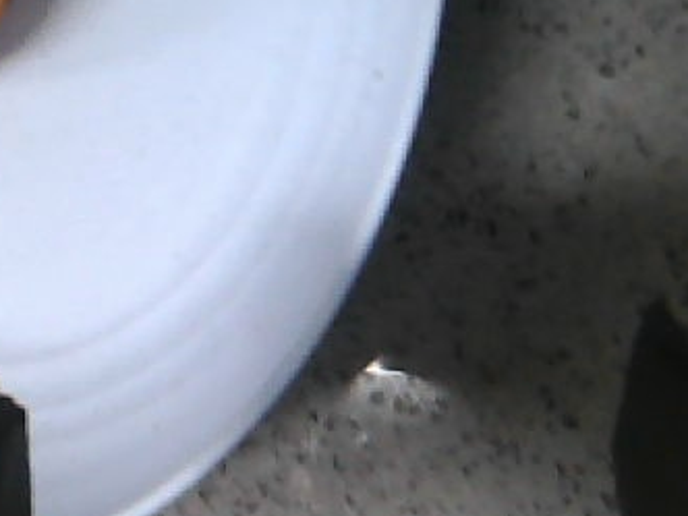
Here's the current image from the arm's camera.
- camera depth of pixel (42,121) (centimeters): 20
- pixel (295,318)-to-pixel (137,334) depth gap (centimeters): 3
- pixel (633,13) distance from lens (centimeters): 16
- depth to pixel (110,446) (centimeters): 18
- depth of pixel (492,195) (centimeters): 17
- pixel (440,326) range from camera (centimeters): 18
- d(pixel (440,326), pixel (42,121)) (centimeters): 9
